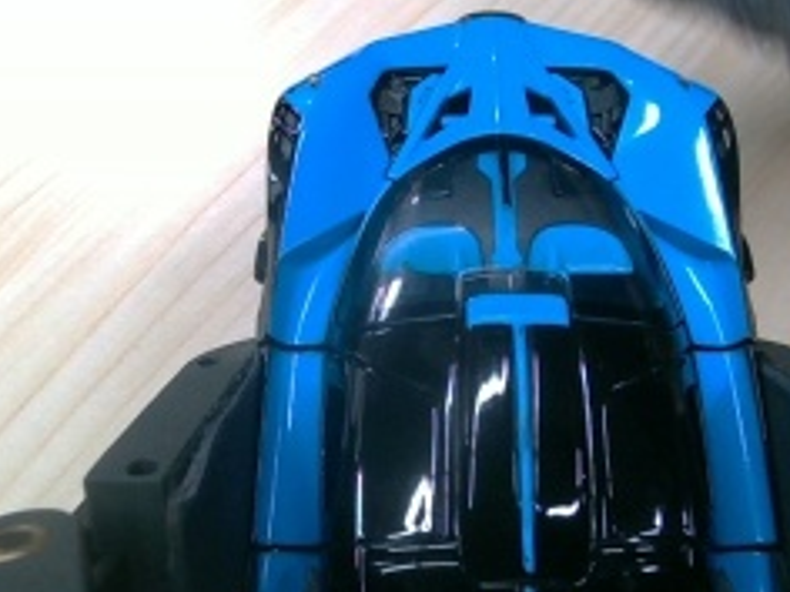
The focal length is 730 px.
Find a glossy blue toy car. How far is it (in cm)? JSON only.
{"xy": [513, 586], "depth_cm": 6.8}
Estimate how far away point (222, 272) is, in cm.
18.4
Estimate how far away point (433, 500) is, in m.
0.072
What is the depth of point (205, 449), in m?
0.068
